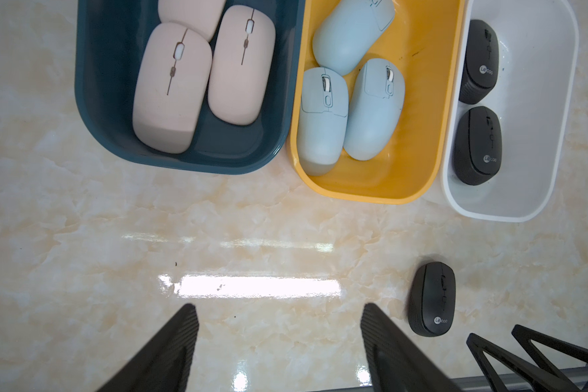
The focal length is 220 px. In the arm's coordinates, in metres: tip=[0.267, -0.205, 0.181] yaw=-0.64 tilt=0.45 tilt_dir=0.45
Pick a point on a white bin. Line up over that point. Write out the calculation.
White bin: at (534, 25)
Where the gripper would land: (249, 227)
Gap right in the picture ≈ 0.351 m
Gap up in the picture ≈ 0.227 m
Picture right, in the arm's axes = (cos(yaw), sin(yaw)) = (cos(-0.64), sin(-0.64)) = (0.802, -0.597)
Picture up, in the arm's axes = (-sin(yaw), cos(yaw)) = (0.597, 0.802)
Move = gap right · picture right + gap up · picture up = 0.351 · (0.802, -0.597) + 0.227 · (0.597, 0.802) = (0.417, -0.027) m
Goal = tip + move = (0.267, -0.205) + (0.417, -0.027) = (0.684, -0.232) m
Distance to move = √(0.417² + (-0.027)²) = 0.418 m
Lined up to begin with (within 0.02 m)? 0.418 ≥ 0.02, so no
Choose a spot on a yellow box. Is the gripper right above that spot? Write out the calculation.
Yellow box: at (417, 43)
Where the gripper would land: (249, 227)
Gap right in the picture ≈ 0.202 m
Gap up in the picture ≈ 0.203 m
Picture right, in the arm's axes = (cos(yaw), sin(yaw)) = (cos(-0.64), sin(-0.64)) = (0.802, -0.597)
Picture up, in the arm's axes = (-sin(yaw), cos(yaw)) = (0.597, 0.802)
Move = gap right · picture right + gap up · picture up = 0.202 · (0.802, -0.597) + 0.203 · (0.597, 0.802) = (0.283, 0.042) m
Goal = tip + move = (0.267, -0.205) + (0.283, 0.042) = (0.550, -0.163) m
Distance to move = √(0.283² + 0.042²) = 0.286 m
Lined up (within 0.02 m)? 0.286 ≥ 0.02, so no
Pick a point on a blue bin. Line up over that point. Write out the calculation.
Blue bin: at (117, 21)
Where the gripper would land: (249, 227)
Gap right in the picture ≈ -0.114 m
Gap up in the picture ≈ 0.183 m
Picture right, in the arm's axes = (cos(yaw), sin(yaw)) = (cos(-0.64), sin(-0.64)) = (0.802, -0.597)
Picture up, in the arm's axes = (-sin(yaw), cos(yaw)) = (0.597, 0.802)
Move = gap right · picture right + gap up · picture up = -0.114 · (0.802, -0.597) + 0.183 · (0.597, 0.802) = (0.018, 0.215) m
Goal = tip + move = (0.267, -0.205) + (0.018, 0.215) = (0.285, 0.010) m
Distance to move = √(0.018² + 0.215²) = 0.216 m
Lined up to begin with (within 0.02 m)? 0.216 ≥ 0.02, so no
